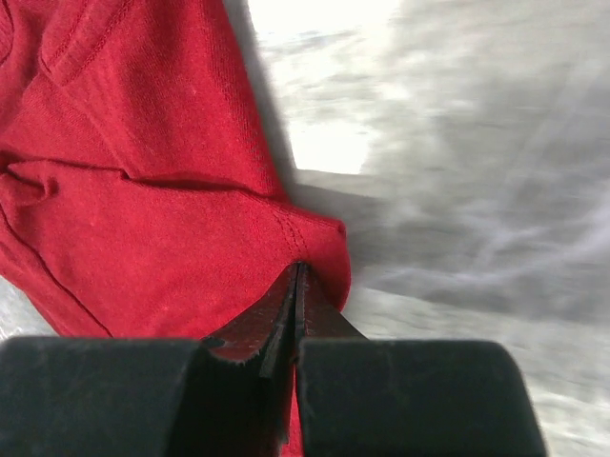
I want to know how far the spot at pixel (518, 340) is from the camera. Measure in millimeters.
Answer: Roughly 128 millimeters.
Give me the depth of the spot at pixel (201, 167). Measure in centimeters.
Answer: Roughly 14.2 centimeters.
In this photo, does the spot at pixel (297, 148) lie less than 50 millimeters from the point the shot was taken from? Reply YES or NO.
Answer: NO.
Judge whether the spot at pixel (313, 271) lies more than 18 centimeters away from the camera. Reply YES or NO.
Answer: NO.
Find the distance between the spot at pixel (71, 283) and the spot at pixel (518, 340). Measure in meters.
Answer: Roughly 0.249 meters.
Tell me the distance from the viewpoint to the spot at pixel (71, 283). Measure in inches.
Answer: Roughly 9.3 inches.
